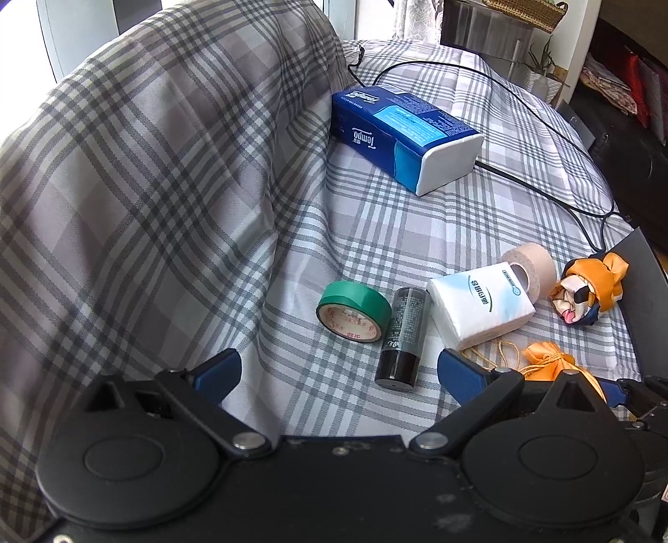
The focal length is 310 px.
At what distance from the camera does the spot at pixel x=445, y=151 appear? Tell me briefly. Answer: About 270 millimetres from the camera.
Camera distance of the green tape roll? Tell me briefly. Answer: Approximately 190 millimetres.
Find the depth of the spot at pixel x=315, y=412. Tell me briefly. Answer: Maybe 190 millimetres.
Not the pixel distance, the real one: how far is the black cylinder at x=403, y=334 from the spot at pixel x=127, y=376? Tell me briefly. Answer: Roughly 171 millimetres.
